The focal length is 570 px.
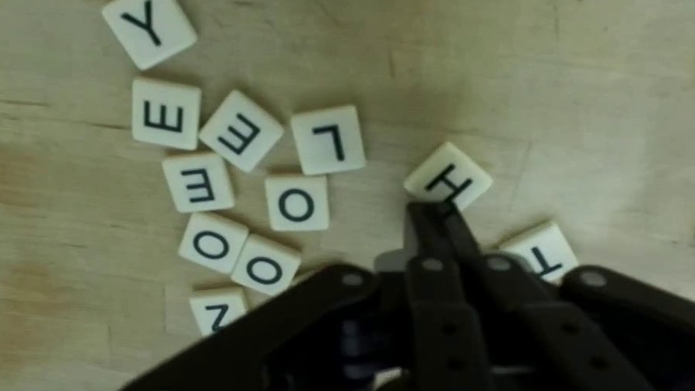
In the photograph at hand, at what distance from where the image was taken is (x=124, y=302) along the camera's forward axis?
20.1 cm

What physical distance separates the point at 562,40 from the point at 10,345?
21.8 centimetres

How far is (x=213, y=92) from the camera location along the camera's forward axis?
0.523 ft

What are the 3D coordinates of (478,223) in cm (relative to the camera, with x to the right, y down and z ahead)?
(4.0, 0.8, 17.7)

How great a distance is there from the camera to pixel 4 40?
6.09 inches

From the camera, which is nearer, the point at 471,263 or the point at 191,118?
the point at 471,263

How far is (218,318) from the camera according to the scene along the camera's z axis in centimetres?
19.6

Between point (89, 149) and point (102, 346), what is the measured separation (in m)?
0.082

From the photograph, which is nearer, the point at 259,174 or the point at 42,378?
the point at 259,174

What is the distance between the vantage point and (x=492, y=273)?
12.5 centimetres

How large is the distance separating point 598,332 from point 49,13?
0.498 ft

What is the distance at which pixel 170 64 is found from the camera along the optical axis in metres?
0.156

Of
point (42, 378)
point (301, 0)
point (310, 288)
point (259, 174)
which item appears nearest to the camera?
point (310, 288)

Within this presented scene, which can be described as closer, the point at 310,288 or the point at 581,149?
the point at 310,288

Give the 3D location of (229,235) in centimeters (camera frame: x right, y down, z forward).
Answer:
(-3.7, 1.3, 17.8)

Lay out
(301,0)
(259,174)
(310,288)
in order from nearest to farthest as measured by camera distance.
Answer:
(310,288)
(301,0)
(259,174)

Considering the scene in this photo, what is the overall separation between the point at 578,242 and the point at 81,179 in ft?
0.511

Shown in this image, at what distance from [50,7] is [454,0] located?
0.107 meters

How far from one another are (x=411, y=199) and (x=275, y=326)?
0.264 feet

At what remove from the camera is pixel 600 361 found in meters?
0.091

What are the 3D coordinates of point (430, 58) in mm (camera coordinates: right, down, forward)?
(22, -37, 152)

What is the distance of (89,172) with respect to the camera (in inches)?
6.88

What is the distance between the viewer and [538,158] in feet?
0.543
